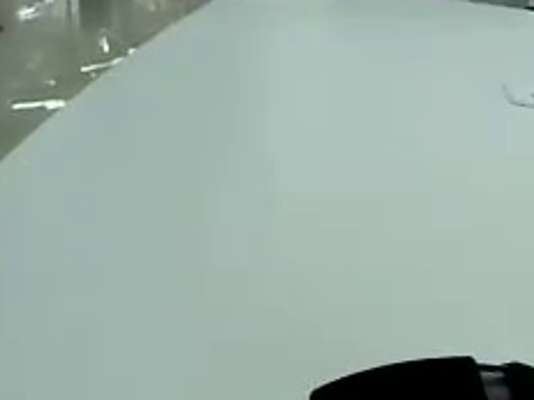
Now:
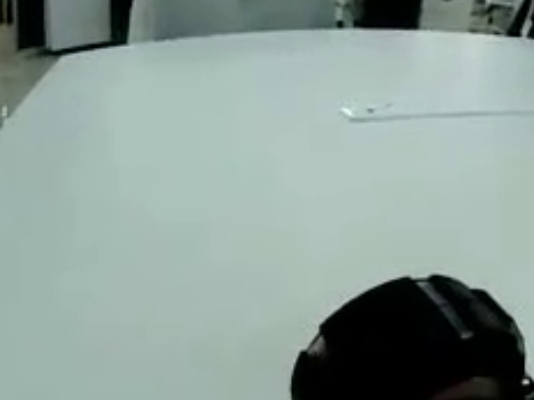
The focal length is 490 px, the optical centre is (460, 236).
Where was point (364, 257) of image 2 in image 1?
[473, 272]
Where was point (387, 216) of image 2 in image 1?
[519, 225]
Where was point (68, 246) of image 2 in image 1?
[150, 181]
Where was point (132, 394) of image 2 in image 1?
[143, 367]
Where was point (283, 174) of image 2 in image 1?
[415, 151]
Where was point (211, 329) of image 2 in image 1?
[259, 316]
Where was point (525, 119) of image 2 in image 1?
out of view
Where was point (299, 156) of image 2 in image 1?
[441, 133]
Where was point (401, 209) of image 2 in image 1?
out of view
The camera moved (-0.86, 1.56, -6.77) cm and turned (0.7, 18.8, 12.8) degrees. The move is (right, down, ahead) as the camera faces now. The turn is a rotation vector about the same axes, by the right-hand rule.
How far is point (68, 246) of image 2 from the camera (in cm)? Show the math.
Match in image 1: (150, 181)
Lens distortion: too large to triangulate
Estimated depth ≈ 26.2 cm
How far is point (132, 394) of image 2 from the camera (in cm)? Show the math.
Match in image 1: (143, 367)
Lens distortion: too large to triangulate
Estimated depth ≈ 18.8 cm
